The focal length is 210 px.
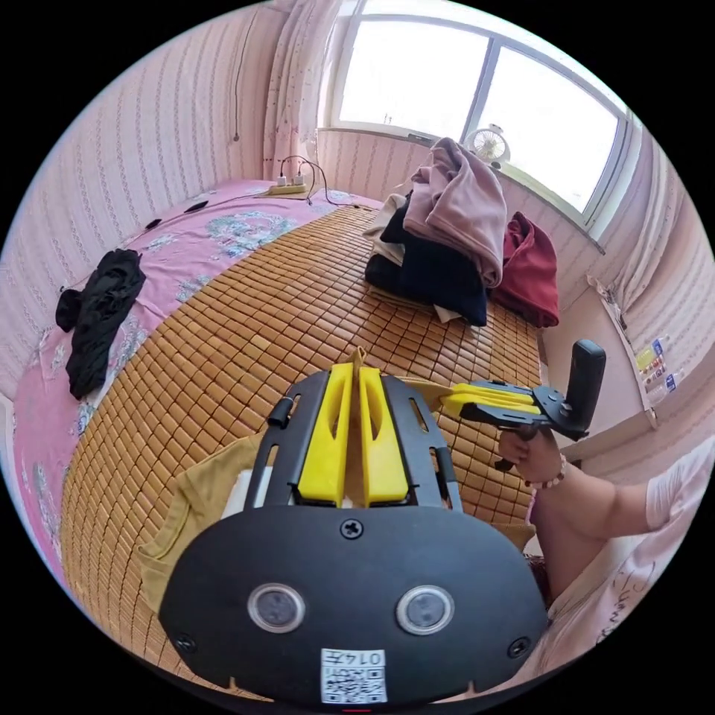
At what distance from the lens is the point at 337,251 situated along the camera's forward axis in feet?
1.82

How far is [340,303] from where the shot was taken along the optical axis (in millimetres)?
449

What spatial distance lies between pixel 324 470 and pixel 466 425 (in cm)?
35.1

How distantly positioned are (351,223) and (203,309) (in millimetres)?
575

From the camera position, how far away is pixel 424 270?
0.38 meters

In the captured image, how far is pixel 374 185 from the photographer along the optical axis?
3.756 ft

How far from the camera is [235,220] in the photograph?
24.32 inches

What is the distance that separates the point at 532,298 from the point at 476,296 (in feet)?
0.81

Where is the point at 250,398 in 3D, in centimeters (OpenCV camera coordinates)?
(-18.0, 5.4, 31.6)

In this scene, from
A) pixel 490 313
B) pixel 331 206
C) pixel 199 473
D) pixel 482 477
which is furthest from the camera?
pixel 331 206

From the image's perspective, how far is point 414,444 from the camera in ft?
0.25

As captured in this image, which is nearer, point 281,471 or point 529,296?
point 281,471

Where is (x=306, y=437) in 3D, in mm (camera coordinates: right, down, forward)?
(-21, 28, 77)

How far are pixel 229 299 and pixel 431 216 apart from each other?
45.0cm

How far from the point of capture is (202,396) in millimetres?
299

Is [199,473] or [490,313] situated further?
[490,313]

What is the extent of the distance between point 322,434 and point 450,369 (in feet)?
1.23

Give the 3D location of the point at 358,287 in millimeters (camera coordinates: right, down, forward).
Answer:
(-4, -187, 483)

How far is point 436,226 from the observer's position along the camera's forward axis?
0.986 feet

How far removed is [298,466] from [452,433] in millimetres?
332

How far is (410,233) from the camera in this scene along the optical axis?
332 millimetres

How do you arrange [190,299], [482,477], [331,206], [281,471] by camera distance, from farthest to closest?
[331,206] > [190,299] > [482,477] > [281,471]
